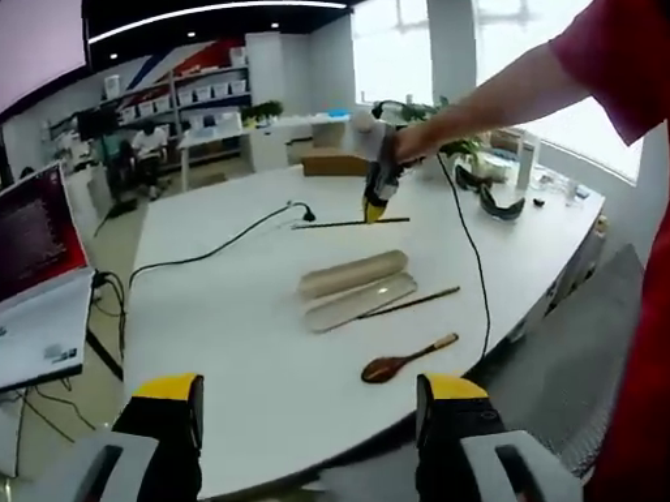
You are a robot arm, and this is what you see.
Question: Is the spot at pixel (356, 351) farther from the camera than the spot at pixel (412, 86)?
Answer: No.

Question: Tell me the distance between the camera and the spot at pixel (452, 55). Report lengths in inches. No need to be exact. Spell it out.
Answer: Ninety-three inches.

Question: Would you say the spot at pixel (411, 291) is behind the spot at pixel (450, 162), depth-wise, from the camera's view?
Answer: No.

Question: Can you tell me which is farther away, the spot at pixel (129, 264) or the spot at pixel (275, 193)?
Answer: The spot at pixel (129, 264).

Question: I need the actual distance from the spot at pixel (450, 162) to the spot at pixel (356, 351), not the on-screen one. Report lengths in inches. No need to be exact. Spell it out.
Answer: Thirty-seven inches.

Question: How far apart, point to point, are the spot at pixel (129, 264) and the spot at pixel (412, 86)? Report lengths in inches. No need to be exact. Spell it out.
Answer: One hundred fifty-nine inches.

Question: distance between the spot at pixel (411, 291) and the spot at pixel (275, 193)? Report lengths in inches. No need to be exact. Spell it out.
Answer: Twenty-seven inches.

